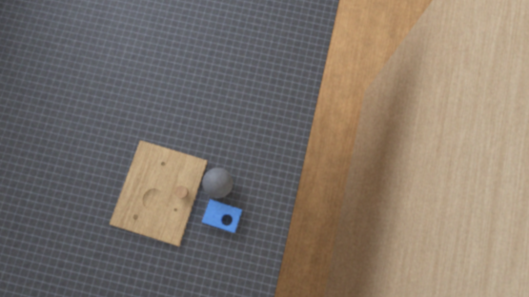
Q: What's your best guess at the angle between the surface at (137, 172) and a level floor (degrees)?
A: 0
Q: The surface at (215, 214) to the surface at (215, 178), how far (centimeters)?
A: 7.4
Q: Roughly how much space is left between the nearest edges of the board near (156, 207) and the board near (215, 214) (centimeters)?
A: 2.9
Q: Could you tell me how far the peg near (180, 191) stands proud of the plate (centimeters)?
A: 1.6
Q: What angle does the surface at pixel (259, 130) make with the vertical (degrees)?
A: 90
